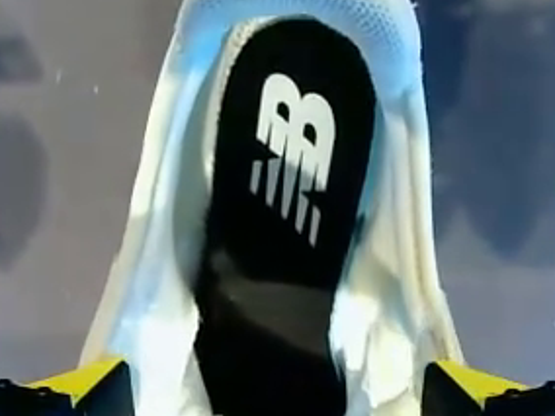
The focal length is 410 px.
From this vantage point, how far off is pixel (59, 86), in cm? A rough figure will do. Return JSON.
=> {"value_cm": 17}
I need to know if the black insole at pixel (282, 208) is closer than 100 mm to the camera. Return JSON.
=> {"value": false}
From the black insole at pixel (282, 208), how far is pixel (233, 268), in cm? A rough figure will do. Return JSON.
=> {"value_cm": 3}
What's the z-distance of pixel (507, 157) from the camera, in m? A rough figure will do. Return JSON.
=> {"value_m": 0.19}
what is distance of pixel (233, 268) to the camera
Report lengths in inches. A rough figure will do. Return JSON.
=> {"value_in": 6}
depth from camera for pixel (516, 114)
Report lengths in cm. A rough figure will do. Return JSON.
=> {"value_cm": 18}
